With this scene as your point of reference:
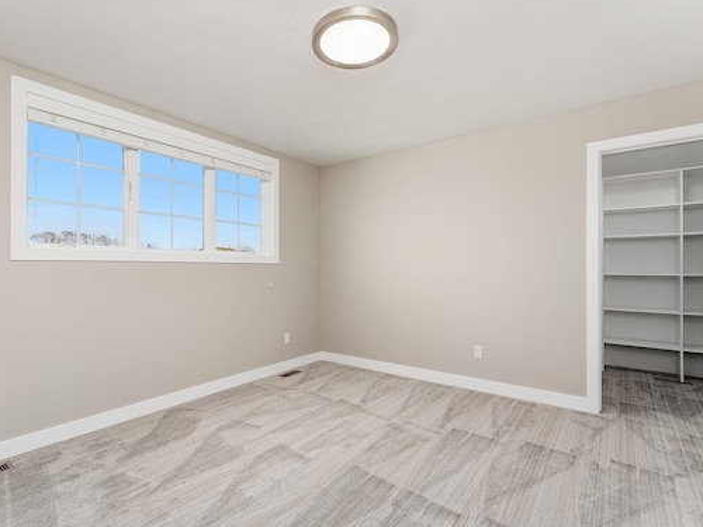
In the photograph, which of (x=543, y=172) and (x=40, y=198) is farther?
(x=543, y=172)

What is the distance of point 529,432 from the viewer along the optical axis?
108 inches

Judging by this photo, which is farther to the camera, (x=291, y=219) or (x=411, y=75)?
(x=291, y=219)

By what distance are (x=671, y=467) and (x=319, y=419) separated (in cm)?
223

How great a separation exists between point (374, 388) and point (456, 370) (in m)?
0.86

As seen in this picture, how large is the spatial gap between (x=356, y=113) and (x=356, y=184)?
4.54ft

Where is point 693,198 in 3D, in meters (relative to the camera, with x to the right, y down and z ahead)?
(3.68, -0.69, 4.18)

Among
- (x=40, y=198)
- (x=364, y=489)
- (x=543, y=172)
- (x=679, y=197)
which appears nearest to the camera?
(x=364, y=489)

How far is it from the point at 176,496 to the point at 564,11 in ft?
10.6

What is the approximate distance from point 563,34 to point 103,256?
337cm

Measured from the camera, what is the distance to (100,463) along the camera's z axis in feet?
7.09

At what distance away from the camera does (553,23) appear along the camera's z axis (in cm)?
206

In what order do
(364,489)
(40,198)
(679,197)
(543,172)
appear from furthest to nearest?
(679,197) → (543,172) → (40,198) → (364,489)

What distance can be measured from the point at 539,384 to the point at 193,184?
3.65m

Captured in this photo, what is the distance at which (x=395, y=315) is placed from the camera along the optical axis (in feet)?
13.8

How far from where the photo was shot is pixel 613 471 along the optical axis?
7.23 feet

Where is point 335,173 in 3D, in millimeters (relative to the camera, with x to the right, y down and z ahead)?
(-221, -1143, 4684)

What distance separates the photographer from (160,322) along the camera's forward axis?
10.00 ft

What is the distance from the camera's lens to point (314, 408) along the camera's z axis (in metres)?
3.12

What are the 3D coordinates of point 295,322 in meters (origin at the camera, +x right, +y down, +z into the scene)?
(-0.69, 0.72, 4.42)

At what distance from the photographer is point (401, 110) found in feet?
10.2

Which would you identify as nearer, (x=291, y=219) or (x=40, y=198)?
(x=40, y=198)

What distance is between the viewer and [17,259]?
2275mm
